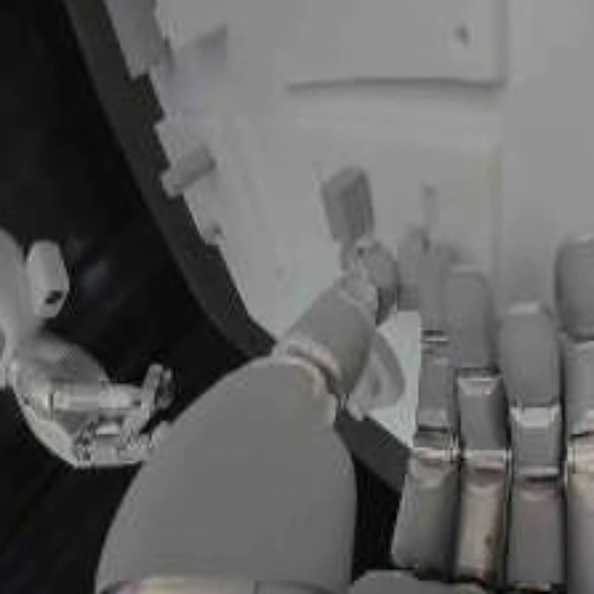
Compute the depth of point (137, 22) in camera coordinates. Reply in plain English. The depth is 22.0 centimetres.
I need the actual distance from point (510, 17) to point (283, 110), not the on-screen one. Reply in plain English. Looks like 12.0 centimetres.
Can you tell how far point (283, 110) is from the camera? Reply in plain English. About 17.8 centimetres.
